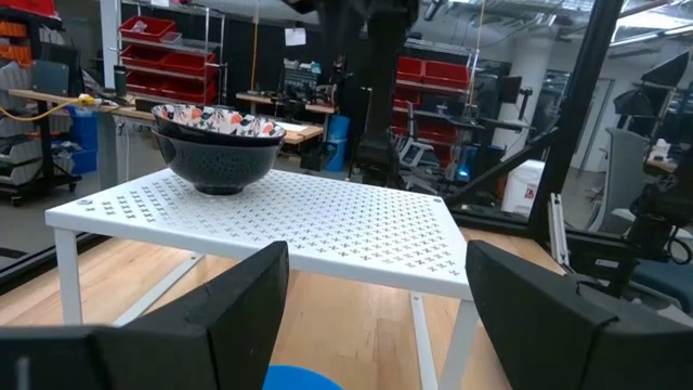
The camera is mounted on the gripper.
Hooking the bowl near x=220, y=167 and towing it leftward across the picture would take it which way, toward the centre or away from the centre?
Away from the centre.
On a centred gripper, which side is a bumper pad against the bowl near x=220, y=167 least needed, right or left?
Right.
